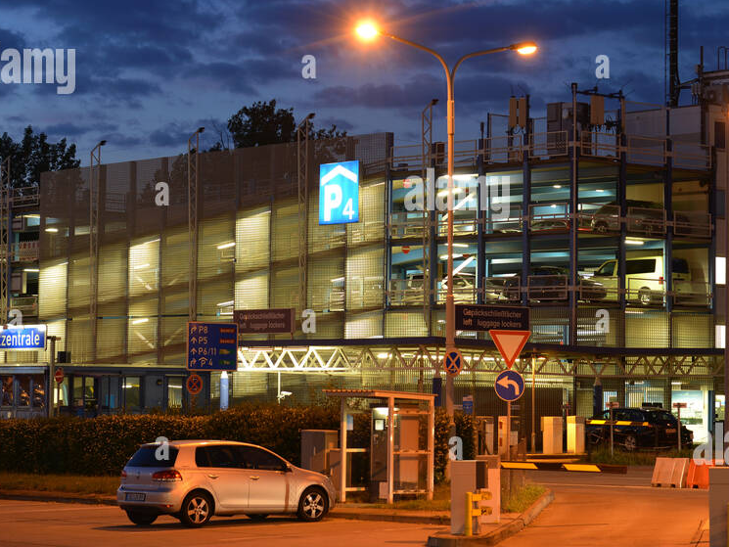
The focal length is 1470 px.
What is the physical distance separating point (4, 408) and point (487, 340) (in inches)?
1187

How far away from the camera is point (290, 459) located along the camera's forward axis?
32.3 m

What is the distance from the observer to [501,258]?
220 feet

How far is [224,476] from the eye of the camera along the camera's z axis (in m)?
25.2

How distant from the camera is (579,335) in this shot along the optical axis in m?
62.8

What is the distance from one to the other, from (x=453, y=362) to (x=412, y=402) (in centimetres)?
122

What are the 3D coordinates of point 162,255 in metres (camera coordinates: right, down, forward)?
(-10.14, -0.90, 74.79)

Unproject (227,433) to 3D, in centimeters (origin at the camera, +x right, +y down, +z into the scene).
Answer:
(-304, 357, 3300)

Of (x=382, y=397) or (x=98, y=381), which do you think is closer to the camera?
(x=382, y=397)

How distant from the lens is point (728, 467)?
18091mm

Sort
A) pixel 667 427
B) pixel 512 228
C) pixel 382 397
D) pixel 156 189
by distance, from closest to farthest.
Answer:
pixel 382 397, pixel 667 427, pixel 512 228, pixel 156 189

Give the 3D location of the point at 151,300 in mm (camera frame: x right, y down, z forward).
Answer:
(-10739, 1373, 74938)

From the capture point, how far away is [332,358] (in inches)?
2431

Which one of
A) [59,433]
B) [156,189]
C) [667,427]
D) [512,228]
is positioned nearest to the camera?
[59,433]

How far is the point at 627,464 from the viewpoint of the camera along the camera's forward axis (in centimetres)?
4581

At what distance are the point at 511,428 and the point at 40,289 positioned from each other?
4397 cm

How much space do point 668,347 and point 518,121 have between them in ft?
39.0

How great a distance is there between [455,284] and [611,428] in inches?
562

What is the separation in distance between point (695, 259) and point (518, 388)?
1697 inches

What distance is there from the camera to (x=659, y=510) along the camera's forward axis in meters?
28.4

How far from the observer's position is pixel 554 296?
206 feet

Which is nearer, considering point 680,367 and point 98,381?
point 680,367

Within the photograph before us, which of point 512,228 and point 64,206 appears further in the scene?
point 64,206
